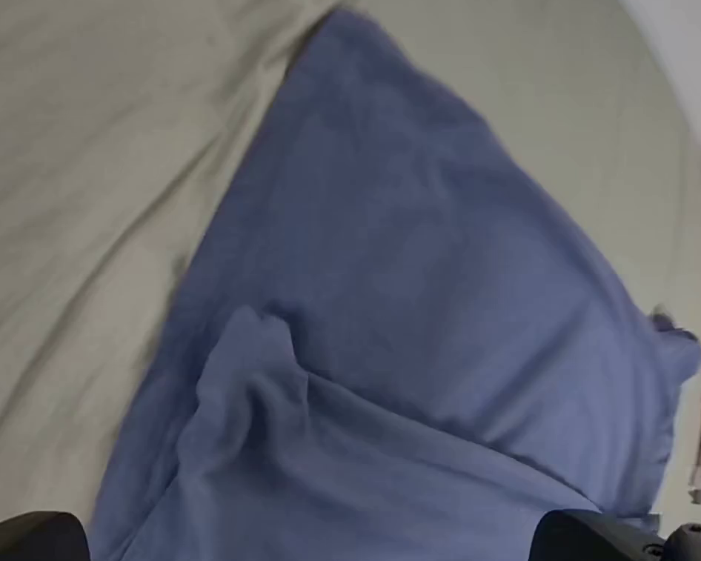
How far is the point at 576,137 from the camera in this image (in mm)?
410

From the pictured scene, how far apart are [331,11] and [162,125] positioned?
15.1 cm

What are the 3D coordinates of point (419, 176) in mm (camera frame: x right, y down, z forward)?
(44, -66, 261)

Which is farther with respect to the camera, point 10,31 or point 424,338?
point 424,338

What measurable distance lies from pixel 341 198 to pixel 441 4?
245mm

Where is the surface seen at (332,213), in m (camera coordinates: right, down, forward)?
(-0.010, -0.038, 0.237)

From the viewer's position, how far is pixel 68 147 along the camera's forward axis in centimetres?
16.4

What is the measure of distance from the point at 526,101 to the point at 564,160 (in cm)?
7.0

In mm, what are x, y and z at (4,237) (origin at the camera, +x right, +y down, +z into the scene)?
(-157, -24, 150)

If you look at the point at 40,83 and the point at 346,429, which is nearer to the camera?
the point at 40,83

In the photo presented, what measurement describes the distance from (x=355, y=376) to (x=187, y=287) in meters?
0.10

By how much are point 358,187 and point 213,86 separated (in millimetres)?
100

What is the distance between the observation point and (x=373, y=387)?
0.773 feet

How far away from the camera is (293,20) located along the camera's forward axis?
23.8cm

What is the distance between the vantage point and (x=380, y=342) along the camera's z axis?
0.791 feet

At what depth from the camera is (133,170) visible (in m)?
0.18

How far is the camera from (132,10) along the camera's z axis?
18.1 centimetres

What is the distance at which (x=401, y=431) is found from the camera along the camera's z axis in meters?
0.23

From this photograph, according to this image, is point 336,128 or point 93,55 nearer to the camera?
point 93,55

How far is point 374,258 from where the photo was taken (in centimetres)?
24.6

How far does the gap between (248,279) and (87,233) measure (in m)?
0.08
